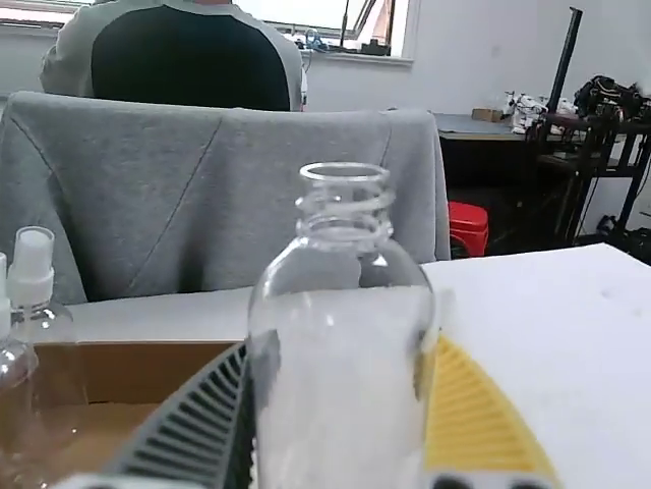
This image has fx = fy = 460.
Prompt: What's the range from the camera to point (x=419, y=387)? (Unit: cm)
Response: Approximately 10.2cm.

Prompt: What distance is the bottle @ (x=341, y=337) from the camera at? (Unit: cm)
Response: Depth: 9.5cm.

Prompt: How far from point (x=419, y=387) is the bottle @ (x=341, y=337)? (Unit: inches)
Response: Around 0.9in.

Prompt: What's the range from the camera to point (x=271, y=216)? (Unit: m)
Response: Roughly 0.495m.

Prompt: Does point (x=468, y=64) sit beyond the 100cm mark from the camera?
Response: Yes.

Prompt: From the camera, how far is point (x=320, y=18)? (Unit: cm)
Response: 212.2cm, roughly.

